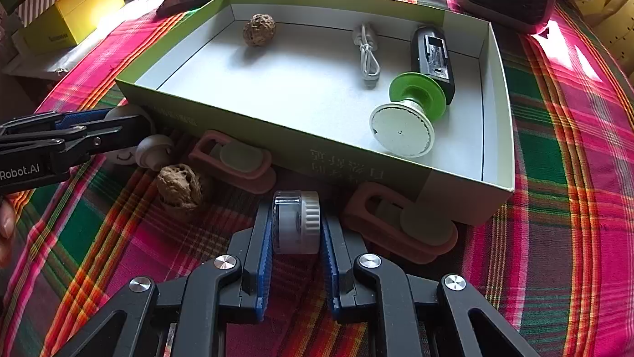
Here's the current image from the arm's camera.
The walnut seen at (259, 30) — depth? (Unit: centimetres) Estimated at 21.0 cm.
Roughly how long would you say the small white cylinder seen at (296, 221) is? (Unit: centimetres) Around 2.6 cm long.
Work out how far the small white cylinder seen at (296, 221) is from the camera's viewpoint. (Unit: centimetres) Close to 10.5 cm.
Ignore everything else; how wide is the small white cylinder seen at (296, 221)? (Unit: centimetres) Maybe 1.8 cm.
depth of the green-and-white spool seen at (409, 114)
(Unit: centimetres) It's 11.8 cm away.
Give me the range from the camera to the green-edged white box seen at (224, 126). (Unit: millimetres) The depth is 139 mm.
